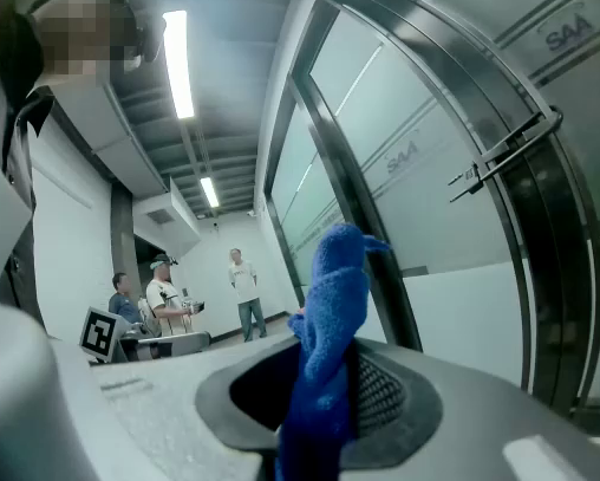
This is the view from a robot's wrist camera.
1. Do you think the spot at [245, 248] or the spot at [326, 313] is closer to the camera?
The spot at [326, 313]
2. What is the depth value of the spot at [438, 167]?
About 0.54 meters
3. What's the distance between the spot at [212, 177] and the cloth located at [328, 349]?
About 3.92 meters
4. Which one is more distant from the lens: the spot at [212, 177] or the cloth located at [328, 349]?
The spot at [212, 177]
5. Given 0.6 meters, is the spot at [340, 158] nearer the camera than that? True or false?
False
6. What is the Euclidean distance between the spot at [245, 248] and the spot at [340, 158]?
About 4.10 meters
